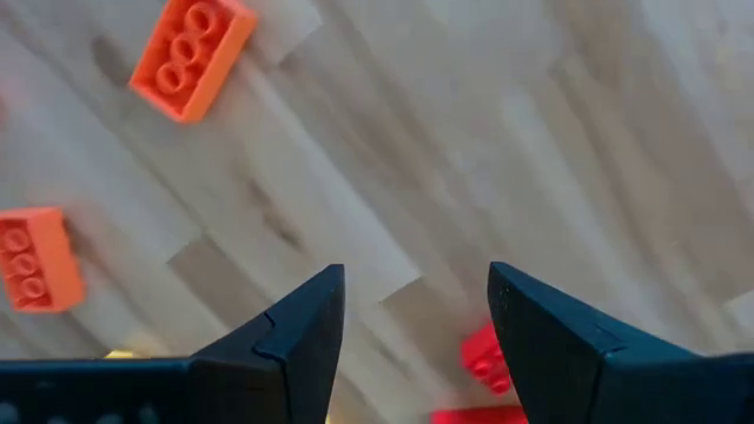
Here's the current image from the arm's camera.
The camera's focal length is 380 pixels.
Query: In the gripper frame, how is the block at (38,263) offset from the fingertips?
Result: left 0.221 metres, down 0.054 metres and forward 0.108 metres
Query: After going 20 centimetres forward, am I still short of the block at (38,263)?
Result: no
